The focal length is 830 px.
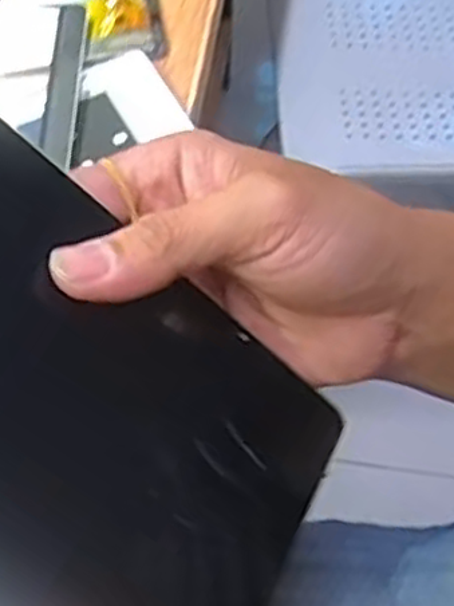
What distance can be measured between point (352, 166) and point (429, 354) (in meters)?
0.492

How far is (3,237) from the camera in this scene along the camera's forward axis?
0.234 m

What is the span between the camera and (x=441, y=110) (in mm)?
790

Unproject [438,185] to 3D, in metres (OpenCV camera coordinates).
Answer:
(0.186, -0.104, 0.773)

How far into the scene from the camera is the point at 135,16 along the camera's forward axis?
436 mm

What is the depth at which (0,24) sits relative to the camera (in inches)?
17.42

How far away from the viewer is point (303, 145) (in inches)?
29.60

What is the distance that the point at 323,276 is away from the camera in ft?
0.809

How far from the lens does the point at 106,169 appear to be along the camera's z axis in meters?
0.262

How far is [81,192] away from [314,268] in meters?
0.073

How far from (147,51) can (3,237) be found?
0.224m

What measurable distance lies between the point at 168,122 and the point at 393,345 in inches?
6.90

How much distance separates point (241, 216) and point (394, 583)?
0.858 feet

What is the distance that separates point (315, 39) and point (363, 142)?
0.424 feet

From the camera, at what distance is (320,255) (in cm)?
24.4

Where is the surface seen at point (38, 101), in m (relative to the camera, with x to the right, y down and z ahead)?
(-0.094, -0.101, 0.408)

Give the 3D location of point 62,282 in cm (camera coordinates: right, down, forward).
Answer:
(-4.6, -0.6, 22.8)

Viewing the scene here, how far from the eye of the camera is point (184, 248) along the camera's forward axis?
0.234 metres
